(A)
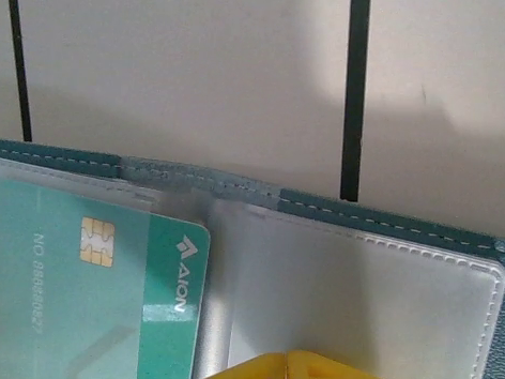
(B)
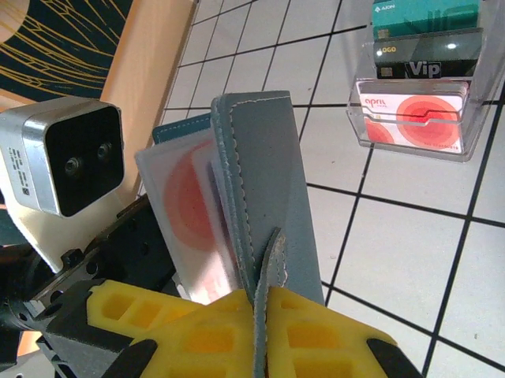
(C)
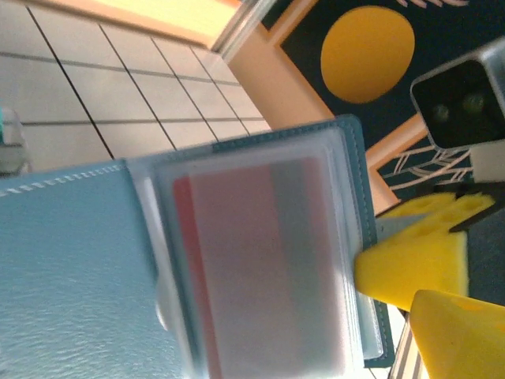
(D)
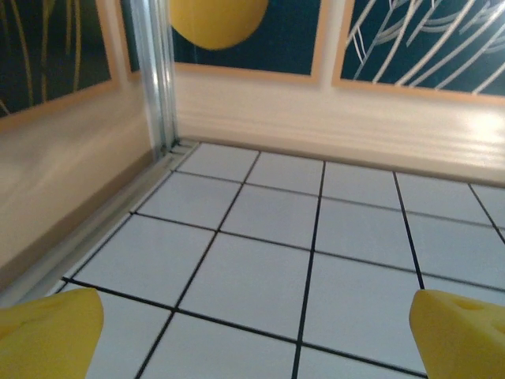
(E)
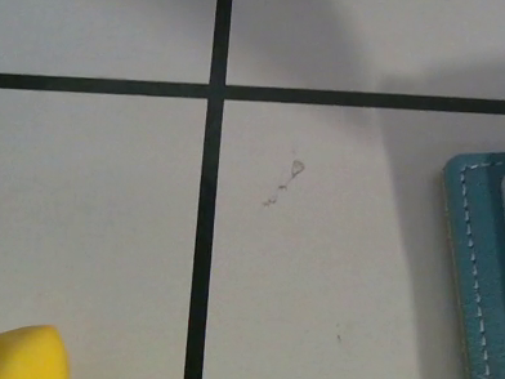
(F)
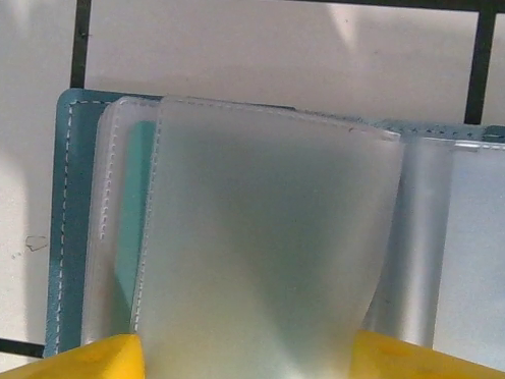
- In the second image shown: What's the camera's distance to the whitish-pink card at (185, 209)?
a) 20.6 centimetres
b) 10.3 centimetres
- b
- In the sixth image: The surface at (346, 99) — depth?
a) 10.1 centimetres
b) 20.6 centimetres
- a
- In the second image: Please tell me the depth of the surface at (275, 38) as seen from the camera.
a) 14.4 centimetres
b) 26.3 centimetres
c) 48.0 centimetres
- c
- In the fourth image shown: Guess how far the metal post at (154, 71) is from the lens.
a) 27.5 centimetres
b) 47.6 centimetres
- b
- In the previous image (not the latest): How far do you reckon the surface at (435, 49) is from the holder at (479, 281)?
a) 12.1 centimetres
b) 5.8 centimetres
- b
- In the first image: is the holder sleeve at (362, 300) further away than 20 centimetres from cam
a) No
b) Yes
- a
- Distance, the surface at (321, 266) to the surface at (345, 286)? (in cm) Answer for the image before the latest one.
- 0.7 centimetres.
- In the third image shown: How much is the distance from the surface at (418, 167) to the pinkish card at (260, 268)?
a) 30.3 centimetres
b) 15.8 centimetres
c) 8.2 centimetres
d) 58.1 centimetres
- d
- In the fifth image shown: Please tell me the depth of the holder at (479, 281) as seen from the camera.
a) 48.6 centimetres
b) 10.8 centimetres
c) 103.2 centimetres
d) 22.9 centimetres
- b
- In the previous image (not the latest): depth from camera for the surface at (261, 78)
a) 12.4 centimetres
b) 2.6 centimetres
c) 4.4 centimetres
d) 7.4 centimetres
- a
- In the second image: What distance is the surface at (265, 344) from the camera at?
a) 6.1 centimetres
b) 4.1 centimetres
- a
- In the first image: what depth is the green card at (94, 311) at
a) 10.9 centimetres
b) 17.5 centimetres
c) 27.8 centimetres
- a
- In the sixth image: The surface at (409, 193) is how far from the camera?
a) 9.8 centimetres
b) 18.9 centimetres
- a
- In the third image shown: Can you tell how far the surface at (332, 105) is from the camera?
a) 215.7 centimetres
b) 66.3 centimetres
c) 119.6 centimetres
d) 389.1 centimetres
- b
